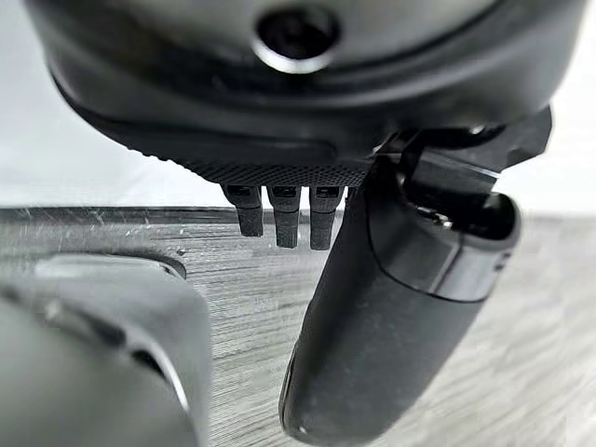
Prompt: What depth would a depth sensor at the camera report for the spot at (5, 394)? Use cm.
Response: 12.3 cm

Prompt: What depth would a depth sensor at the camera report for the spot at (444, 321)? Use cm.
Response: 6.3 cm

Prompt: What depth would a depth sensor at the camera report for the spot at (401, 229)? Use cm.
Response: 5.6 cm

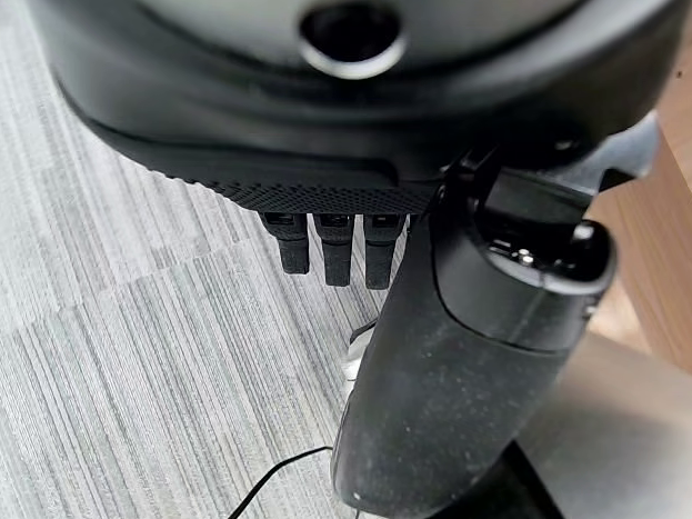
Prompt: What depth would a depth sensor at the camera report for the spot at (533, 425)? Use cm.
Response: 9.6 cm

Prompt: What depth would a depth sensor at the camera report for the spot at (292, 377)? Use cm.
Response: 63.4 cm

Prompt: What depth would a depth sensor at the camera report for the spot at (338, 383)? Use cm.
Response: 63.6 cm

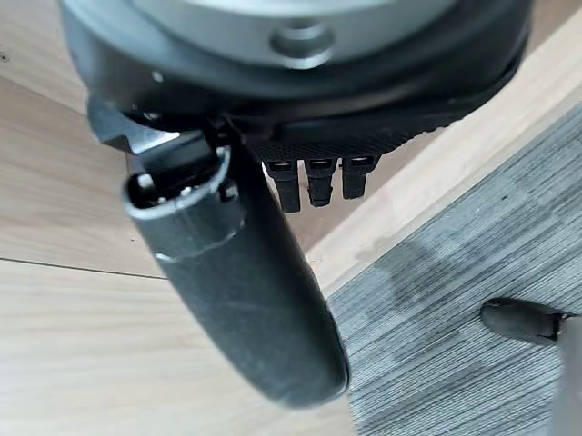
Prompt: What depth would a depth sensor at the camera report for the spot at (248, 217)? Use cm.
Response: 5.4 cm

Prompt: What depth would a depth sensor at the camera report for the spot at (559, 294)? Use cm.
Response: 45.6 cm

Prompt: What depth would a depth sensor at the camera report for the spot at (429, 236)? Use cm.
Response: 57.9 cm

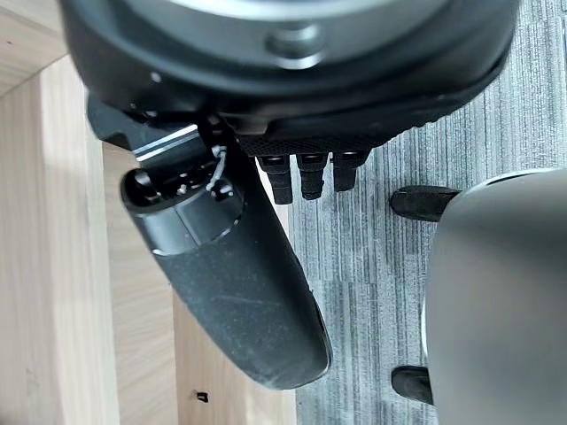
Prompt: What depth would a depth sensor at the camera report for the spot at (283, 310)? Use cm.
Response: 7.4 cm

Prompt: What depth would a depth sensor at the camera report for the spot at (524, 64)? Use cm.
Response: 48.5 cm

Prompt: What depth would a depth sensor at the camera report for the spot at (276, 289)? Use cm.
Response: 7.2 cm

